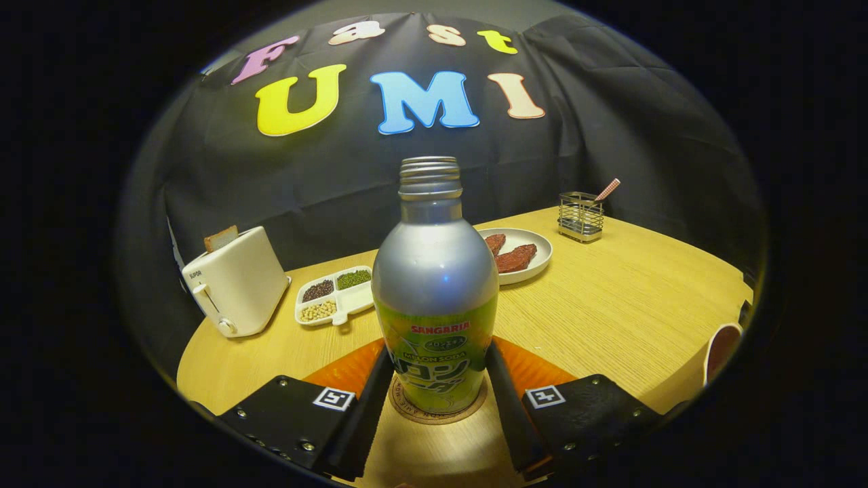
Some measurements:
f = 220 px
the bottle breadth (m) = 0.055
estimated depth of the round brown coaster (m) = 0.132
viewer distance to the bottle (m) = 0.083
farther of the white plate at <519, 236> and the white divided tray at <354, 299> = white plate
